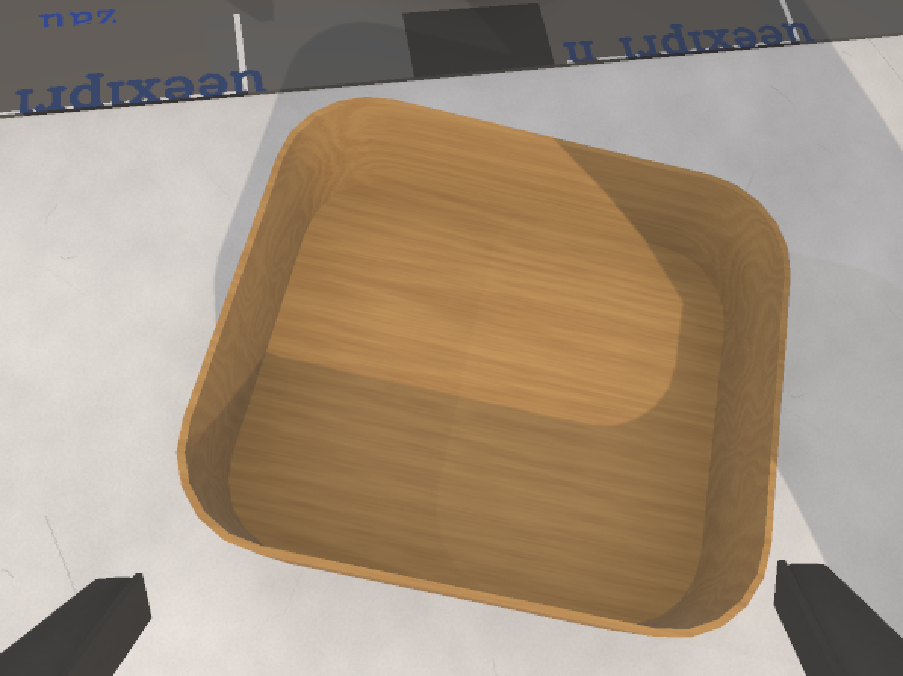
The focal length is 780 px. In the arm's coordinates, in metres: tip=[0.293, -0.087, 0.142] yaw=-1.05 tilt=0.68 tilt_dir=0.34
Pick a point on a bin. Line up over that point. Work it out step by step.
Bin: pixel (498, 372)
Where the gripper would land, going straight down: (431, 596)
Error right in the picture ≈ 0.022 m
Error up in the picture ≈ 0.078 m
Picture right, in the arm's axes = (cos(yaw), sin(yaw)) = (cos(-1.05), sin(-1.05)) = (0.498, -0.867)
Picture up, in the arm's axes = (-sin(yaw), cos(yaw)) = (0.867, 0.498)
Move = error right × picture right + error up × picture up = 0.022 × (0.498, -0.867) + 0.078 × (0.867, 0.498) = (0.079, 0.020) m
New position = tip + move = (0.293, -0.087) + (0.079, 0.020) = (0.372, -0.067) m
Distance to move = √(0.079² + 0.020²) = 0.081 m
Lined up already (within 0.02 m)? 0.081 ≥ 0.02, so no
